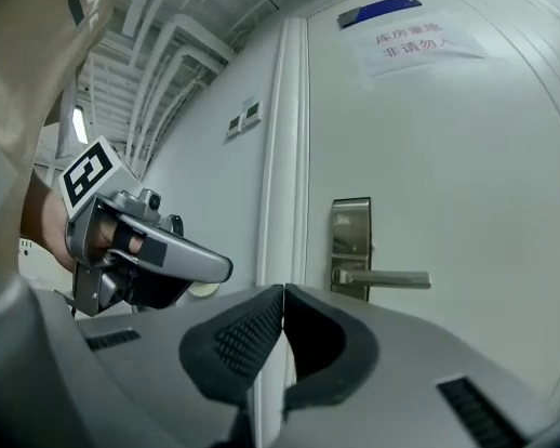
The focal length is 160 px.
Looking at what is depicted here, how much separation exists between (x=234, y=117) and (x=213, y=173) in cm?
26.2

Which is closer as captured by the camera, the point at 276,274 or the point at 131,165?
the point at 276,274

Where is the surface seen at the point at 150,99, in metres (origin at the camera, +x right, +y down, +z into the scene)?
(-1.283, -1.174, 1.070)

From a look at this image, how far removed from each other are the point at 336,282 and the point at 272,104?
49.0cm

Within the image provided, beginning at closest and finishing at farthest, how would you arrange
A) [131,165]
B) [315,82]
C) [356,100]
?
[356,100] < [315,82] < [131,165]

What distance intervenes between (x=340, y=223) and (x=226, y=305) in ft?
0.834

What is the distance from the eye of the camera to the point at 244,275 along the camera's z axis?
0.446 m

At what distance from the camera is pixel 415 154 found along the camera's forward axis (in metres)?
0.212

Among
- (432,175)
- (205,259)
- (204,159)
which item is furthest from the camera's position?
(204,159)

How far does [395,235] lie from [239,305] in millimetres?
257

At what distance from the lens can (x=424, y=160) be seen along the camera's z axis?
203 mm

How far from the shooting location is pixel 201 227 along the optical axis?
0.652 metres

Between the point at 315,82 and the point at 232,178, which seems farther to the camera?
the point at 232,178

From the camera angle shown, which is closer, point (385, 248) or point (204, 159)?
point (385, 248)

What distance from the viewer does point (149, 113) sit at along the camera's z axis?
124.1 centimetres

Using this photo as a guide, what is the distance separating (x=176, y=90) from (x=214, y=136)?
1432mm

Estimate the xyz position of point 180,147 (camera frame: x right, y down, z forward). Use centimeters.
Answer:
(-84.0, -61.4, 114.6)

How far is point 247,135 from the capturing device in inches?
20.34

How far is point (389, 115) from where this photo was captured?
237 millimetres

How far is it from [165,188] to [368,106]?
1540 mm

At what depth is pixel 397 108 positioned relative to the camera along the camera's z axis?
8.89 inches

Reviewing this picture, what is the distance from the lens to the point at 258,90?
1.683 ft

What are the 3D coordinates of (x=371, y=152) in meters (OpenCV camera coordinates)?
(0.172, -0.131, 0.263)
